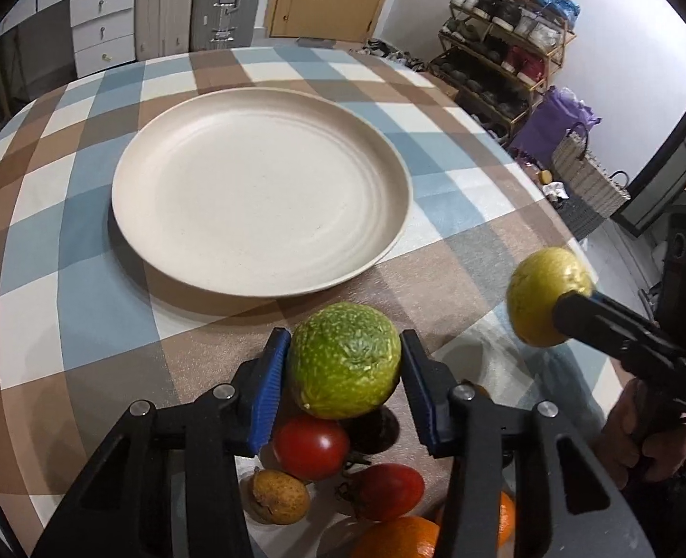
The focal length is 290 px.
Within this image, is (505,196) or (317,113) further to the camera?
(505,196)

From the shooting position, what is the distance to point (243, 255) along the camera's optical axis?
0.509 feet

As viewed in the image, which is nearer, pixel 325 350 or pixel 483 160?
pixel 325 350

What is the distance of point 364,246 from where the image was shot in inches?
6.84

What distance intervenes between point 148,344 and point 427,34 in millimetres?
2364

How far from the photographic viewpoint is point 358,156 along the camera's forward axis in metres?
0.22

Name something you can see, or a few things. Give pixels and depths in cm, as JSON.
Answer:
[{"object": "round cream plate", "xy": [261, 200], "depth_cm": 17.8}, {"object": "small brownish-yellow fruit", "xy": [279, 495], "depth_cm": 8.6}]

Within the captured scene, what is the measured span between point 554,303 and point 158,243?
20.0 centimetres

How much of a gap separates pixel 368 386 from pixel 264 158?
17.4 cm

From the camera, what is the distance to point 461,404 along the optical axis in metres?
0.07

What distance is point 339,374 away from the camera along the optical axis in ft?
0.31

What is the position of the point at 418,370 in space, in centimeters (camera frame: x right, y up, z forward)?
(2.6, -3.2, 9.5)

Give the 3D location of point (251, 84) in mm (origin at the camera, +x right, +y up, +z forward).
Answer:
(-102, 213, 260)

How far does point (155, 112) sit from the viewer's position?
0.20 metres

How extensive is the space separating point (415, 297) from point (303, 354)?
0.321 feet

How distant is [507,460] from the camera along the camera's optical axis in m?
0.12

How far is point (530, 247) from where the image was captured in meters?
0.24

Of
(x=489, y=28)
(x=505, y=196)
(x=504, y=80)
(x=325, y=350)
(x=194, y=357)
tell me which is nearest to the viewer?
(x=325, y=350)
